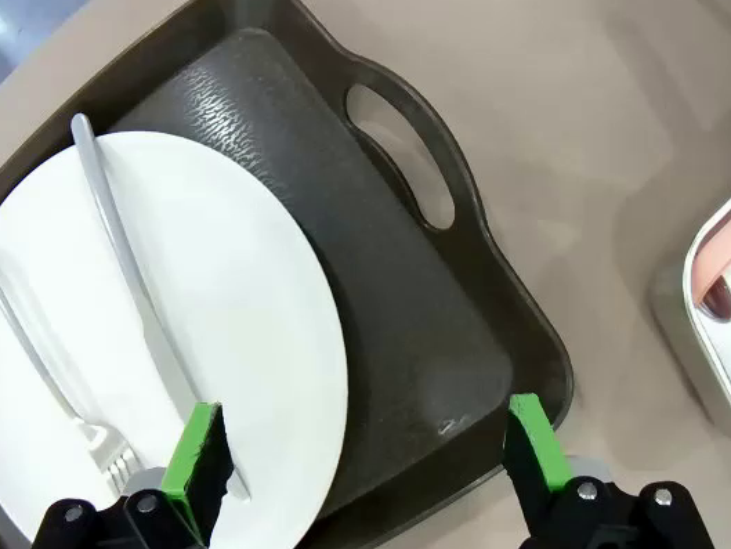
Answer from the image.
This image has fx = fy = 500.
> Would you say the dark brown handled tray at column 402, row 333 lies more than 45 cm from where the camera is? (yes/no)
No
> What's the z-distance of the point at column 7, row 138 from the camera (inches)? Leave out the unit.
11.2
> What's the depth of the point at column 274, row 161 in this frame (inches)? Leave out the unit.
9.9
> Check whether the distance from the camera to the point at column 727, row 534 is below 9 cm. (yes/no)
No
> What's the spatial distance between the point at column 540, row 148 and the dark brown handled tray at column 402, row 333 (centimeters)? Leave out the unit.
11.8
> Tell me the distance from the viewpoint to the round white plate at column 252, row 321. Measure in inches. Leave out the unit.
9.0
